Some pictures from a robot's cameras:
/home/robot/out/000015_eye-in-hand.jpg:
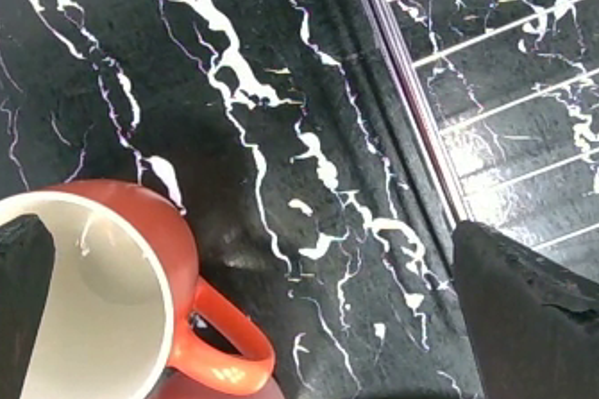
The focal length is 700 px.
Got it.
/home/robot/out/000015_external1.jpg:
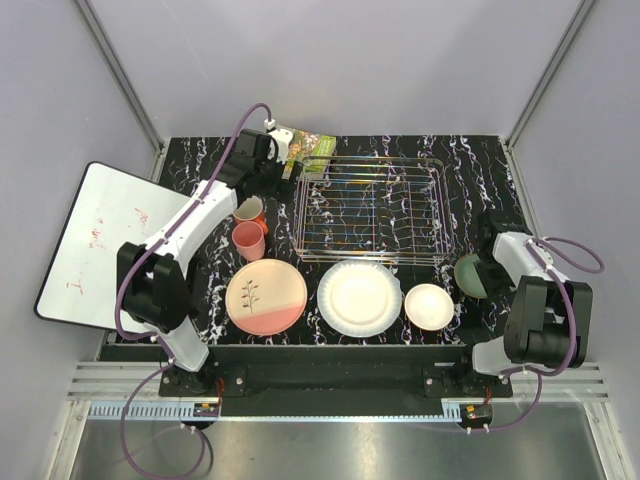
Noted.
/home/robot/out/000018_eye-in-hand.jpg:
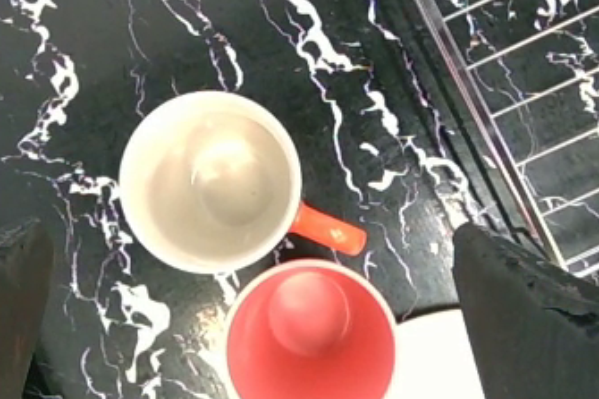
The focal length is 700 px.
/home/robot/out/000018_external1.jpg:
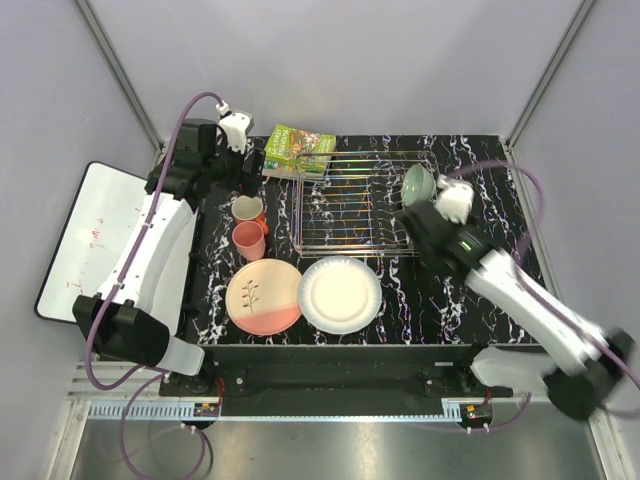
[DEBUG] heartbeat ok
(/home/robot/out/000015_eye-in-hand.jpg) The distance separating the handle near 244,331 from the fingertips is 14.3 centimetres.
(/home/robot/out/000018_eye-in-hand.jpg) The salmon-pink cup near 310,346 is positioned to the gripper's right.
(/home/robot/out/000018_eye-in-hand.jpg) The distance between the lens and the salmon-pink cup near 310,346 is 39.9 centimetres.
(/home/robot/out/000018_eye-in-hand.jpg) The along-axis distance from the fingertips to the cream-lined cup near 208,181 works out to 16.6 centimetres.
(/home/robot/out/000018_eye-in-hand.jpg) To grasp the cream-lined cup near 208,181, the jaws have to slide left.
